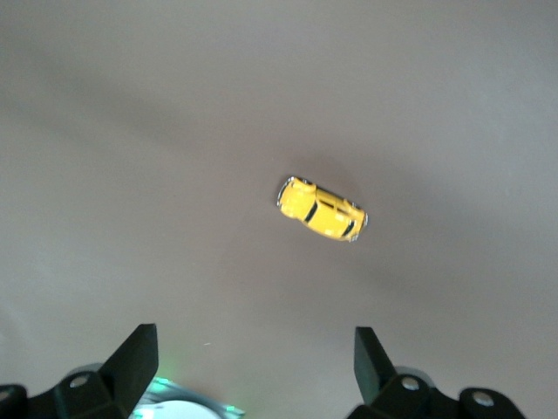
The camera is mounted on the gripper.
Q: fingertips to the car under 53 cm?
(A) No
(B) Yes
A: (B) Yes
